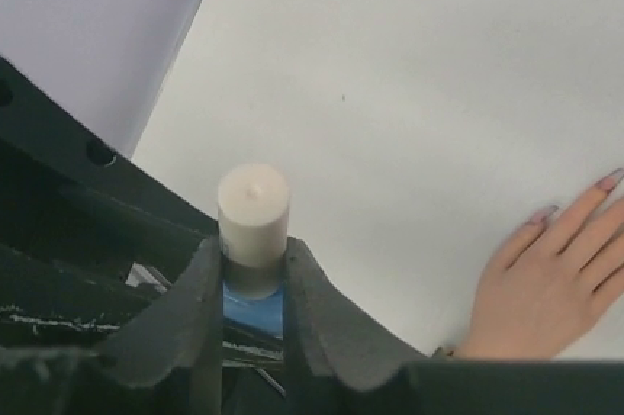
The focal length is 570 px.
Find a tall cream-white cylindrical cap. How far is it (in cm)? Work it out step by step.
Location: (253, 196)
Edge pixels: (218, 216), (288, 216)
Span in the image = 288 − 218 = 70 px
Actual span ≈ 1.4 cm
Distance = focal length × actual span ÷ span in the image = 570 × 1.4 ÷ 70 = 11.4 cm
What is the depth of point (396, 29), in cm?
58.5
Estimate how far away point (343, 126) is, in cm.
60.4
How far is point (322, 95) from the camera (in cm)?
62.9
